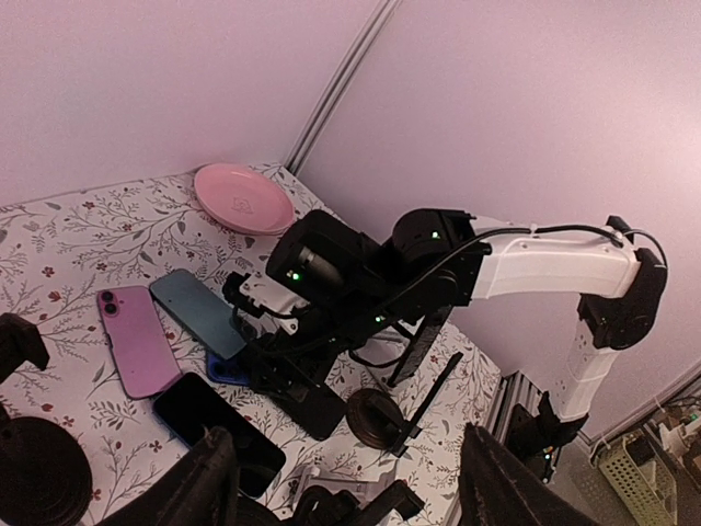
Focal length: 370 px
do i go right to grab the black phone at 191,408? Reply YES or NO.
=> NO
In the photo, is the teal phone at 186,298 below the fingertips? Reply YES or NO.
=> NO
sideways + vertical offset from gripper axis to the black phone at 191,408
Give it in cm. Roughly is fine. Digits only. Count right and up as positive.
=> -16, -20
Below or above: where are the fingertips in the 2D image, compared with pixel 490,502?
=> above
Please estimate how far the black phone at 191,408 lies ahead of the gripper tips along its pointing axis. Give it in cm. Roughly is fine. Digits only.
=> 18
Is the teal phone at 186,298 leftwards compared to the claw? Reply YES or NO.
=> YES
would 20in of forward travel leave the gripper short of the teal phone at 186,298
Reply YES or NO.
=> NO
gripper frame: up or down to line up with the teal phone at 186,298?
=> down
